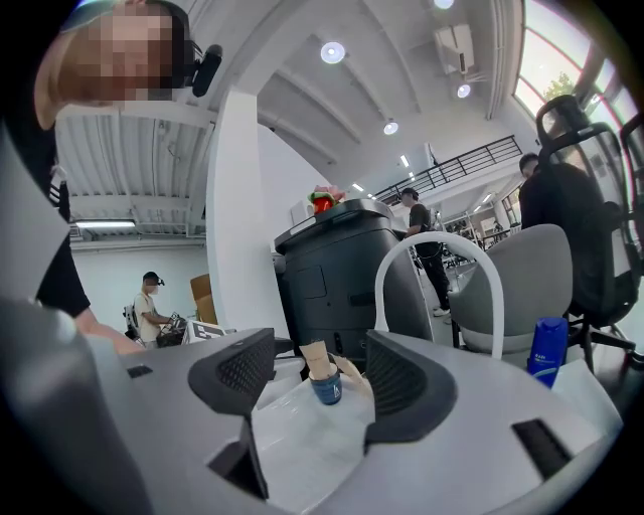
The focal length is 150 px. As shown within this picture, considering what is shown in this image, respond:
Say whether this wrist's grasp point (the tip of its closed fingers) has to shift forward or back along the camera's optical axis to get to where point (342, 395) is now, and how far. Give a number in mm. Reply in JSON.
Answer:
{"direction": "forward", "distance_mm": 209}

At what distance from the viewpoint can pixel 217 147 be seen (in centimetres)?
57.2

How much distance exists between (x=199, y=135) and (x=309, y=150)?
15.247 feet

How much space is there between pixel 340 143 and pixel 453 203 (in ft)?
15.182

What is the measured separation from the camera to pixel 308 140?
14.502 ft

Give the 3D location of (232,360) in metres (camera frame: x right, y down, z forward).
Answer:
(-0.038, 0.047, 0.053)

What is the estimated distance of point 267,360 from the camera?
82 mm

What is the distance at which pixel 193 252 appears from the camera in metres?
3.189

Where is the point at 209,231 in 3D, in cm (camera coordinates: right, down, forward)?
(-48.0, -10.0, 57.0)

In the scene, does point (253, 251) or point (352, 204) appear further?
point (253, 251)

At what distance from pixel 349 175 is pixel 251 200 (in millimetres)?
6252

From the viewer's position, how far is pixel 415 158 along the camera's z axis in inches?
178.99

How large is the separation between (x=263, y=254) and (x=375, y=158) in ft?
20.178

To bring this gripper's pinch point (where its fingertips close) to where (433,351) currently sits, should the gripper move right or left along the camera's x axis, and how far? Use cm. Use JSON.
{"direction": "right", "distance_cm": 5.8}

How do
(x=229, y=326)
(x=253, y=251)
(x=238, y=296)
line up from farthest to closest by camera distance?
(x=253, y=251)
(x=238, y=296)
(x=229, y=326)

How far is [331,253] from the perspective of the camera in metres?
0.549

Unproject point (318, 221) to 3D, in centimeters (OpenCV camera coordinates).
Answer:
(-0.7, -11.3, 50.7)

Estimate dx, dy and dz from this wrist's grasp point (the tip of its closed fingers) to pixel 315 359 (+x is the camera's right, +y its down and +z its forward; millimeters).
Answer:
(-3, 162, 168)

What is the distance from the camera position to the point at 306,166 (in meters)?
2.884

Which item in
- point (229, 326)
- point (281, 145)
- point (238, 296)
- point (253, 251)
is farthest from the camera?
point (281, 145)

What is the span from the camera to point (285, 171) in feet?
7.911

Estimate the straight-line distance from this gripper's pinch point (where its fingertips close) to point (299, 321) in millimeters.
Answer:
608

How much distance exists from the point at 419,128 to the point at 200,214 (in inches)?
263.55

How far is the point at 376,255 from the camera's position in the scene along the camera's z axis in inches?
18.55

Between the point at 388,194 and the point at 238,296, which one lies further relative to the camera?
the point at 388,194

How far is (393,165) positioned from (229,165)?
6.220 meters
